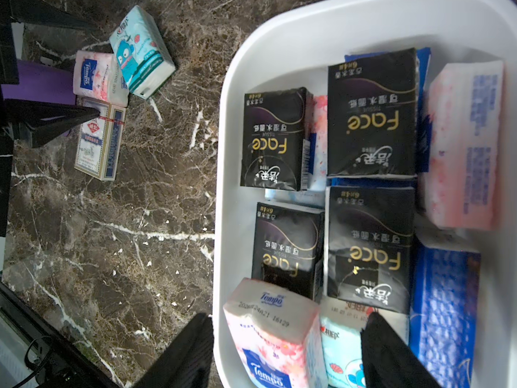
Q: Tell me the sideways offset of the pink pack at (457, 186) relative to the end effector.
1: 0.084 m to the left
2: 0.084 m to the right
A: 2
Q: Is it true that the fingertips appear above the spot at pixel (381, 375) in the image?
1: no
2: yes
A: 2
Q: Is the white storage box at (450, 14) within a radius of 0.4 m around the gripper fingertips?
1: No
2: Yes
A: 2
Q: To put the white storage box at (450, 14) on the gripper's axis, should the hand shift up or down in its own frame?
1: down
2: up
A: 2
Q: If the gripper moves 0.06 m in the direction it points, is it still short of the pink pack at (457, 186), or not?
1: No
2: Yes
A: 1
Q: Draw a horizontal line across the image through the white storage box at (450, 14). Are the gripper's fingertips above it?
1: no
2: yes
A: 1
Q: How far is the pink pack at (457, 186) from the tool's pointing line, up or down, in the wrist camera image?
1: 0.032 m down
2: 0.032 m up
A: 2
